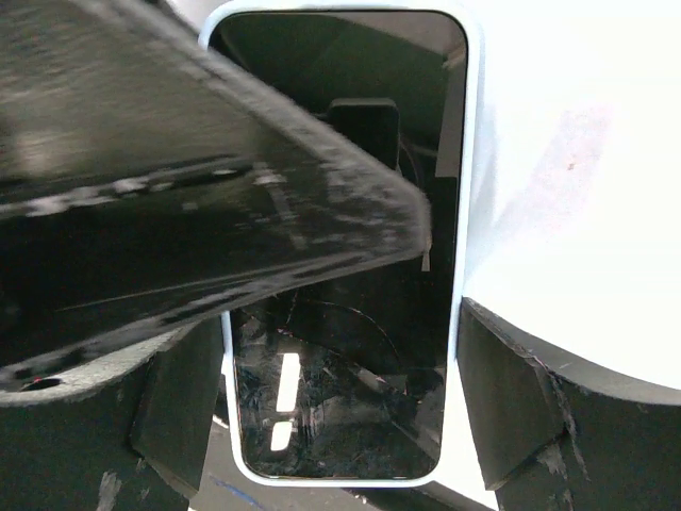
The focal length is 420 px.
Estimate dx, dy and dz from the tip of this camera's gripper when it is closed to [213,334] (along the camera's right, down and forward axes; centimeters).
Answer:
(-4.0, 0.7, -2.1)

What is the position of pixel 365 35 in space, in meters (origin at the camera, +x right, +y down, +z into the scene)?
(0.006, -0.062, 0.114)

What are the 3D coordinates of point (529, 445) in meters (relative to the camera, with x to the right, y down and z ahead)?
(0.039, 0.040, 0.088)

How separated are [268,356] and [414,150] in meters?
0.081

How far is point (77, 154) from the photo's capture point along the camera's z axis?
61mm

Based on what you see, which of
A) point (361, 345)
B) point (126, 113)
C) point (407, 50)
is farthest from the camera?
point (361, 345)

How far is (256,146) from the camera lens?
0.067 meters

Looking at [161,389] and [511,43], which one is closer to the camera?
[161,389]

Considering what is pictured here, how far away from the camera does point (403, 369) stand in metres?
0.140

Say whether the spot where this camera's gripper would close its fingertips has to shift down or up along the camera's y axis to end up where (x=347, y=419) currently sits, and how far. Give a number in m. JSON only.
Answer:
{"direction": "down", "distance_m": 0.040}

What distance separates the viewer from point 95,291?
0.069 metres

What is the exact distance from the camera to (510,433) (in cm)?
9.8

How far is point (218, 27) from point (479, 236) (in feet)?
0.334

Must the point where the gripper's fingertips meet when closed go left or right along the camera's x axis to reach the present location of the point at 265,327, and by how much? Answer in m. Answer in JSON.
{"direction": "left", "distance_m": 0.025}

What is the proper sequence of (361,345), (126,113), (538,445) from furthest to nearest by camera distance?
(361,345) > (538,445) > (126,113)

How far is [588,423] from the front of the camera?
0.217 ft

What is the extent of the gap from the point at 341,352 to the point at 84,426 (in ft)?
0.274

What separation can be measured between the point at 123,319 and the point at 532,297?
0.411ft

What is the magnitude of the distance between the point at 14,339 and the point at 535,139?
0.432 ft

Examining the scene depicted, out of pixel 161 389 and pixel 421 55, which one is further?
pixel 421 55

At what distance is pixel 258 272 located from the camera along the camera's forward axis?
72mm

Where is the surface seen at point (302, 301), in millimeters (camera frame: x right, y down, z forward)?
(-14, 14, 134)

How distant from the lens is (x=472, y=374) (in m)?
0.126

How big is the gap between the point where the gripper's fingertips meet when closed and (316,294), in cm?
1.9

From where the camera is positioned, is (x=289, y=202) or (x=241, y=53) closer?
(x=289, y=202)

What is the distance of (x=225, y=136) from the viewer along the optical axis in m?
0.065

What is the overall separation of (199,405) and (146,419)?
3.2 cm
